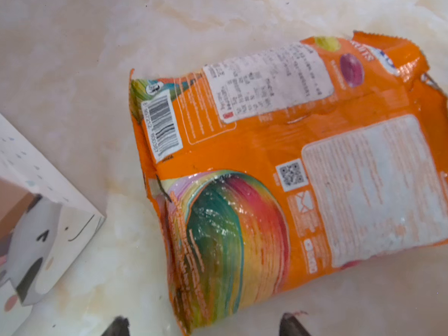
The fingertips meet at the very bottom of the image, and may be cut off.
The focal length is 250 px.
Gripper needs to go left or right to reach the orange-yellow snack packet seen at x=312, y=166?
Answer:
I'd say right.
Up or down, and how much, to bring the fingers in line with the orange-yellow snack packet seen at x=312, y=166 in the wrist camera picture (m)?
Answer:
The orange-yellow snack packet seen at x=312, y=166 is 0.042 m up.
